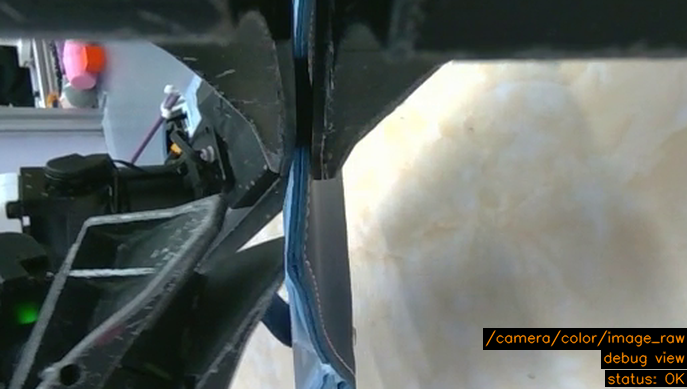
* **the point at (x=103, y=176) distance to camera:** 45.5 cm.
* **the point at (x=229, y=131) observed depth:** 45.2 cm.
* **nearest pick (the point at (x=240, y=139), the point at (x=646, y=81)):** The point at (x=646, y=81).
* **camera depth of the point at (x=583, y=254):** 20.5 cm.
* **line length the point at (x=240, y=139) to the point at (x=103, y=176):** 12.0 cm.
